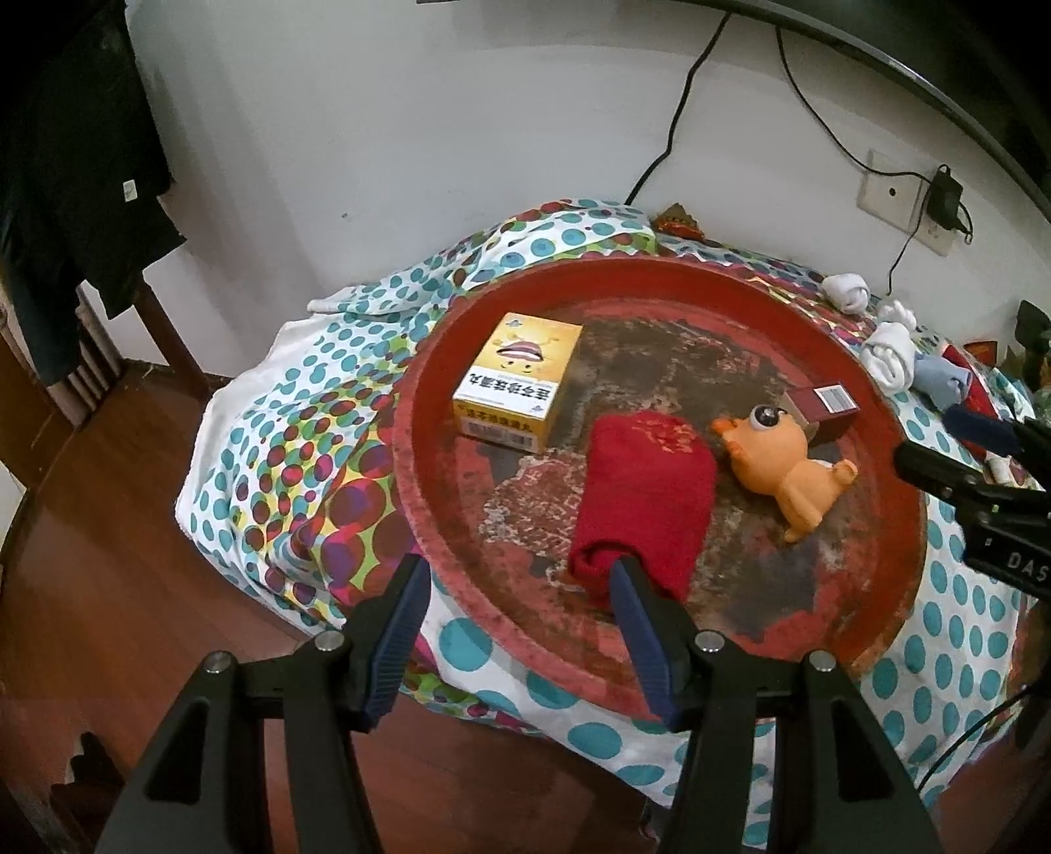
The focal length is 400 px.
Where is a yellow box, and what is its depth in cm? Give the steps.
Position in the image: (519, 382)
Edges: (471, 364), (561, 392)
Size in the image = √((561 - 471)² + (392 - 364)²) = 94 px
Real size ≈ 5.3 cm
Distance = focal length × real size / size in the image = 400 × 5.3 / 94 = 22.6 cm
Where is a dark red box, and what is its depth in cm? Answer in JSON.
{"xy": [825, 411], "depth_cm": 19.6}
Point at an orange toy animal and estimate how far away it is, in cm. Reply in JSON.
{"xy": [782, 467], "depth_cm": 16.6}
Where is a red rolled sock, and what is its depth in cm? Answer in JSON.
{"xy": [648, 493], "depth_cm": 14.6}
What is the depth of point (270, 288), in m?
0.70
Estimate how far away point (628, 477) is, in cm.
15.4
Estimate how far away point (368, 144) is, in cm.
42.2
